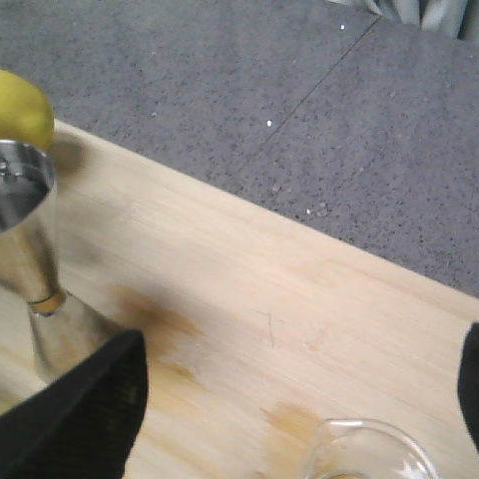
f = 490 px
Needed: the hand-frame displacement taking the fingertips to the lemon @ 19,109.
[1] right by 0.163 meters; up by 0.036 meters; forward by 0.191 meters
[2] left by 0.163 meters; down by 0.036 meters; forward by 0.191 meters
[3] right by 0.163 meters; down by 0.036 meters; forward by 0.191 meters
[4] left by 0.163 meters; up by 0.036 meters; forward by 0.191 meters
4
